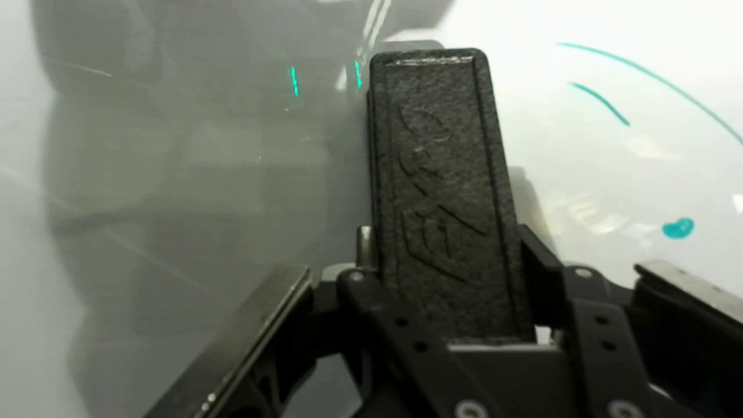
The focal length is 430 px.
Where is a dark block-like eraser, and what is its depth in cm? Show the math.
Position in the image: (444, 215)
Edges: (373, 210), (510, 188)
Apparent span = √((510 − 373)² + (210 − 188)²) = 139 px
Physical span ≈ 5.1 cm
Distance from the camera = focal length × physical span ÷ apparent span = 430 × 5.1 ÷ 139 = 15.8 cm
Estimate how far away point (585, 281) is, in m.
0.12
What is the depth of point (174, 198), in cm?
18.7
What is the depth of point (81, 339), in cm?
17.2
